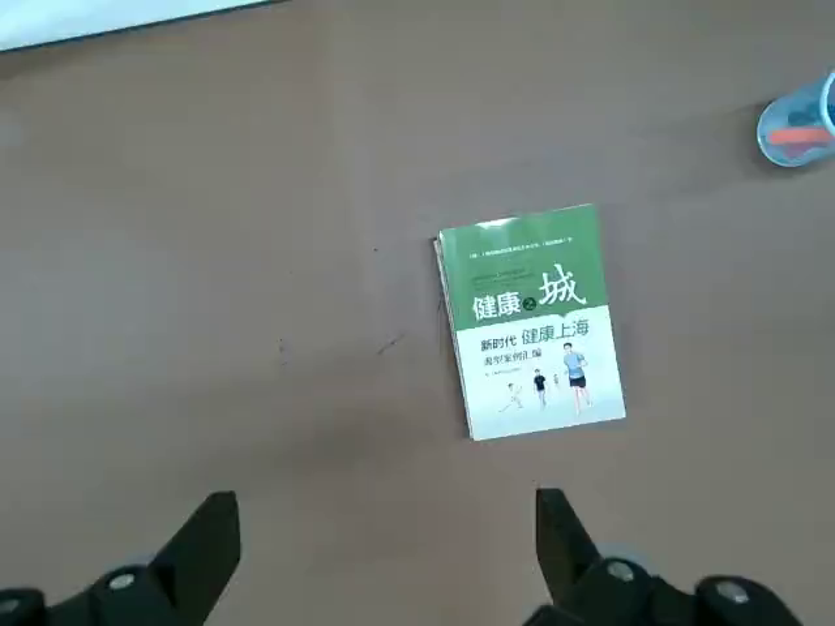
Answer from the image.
[request] Please work out how wide the green-and-white book at column 534, row 320 is.
[reply] about 17.6cm
[request] Where along the depth axis is the green-and-white book at column 534, row 320, counting from the camera?
[reply] about 56.1cm
